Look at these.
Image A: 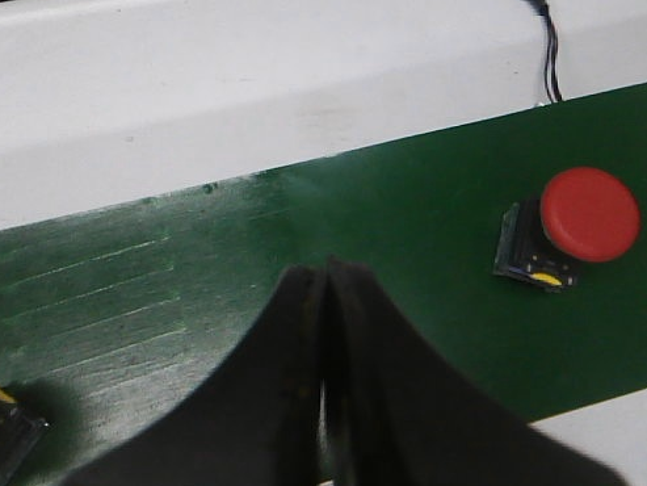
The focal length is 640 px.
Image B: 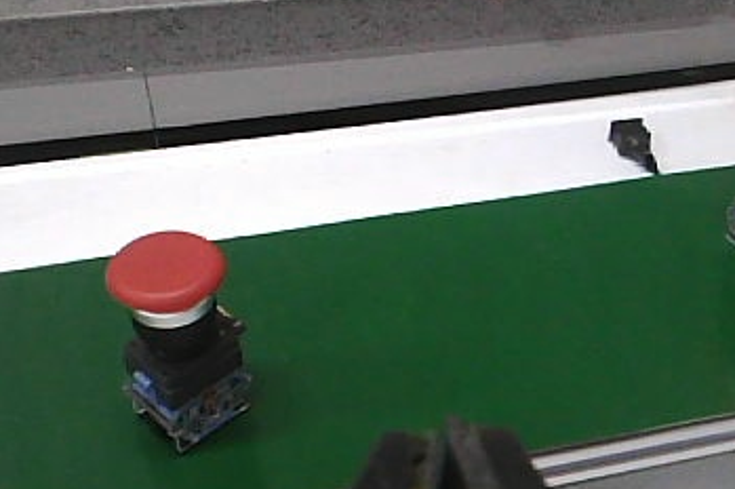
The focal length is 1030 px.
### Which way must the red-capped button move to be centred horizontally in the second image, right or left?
right

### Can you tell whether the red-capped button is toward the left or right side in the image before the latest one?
right

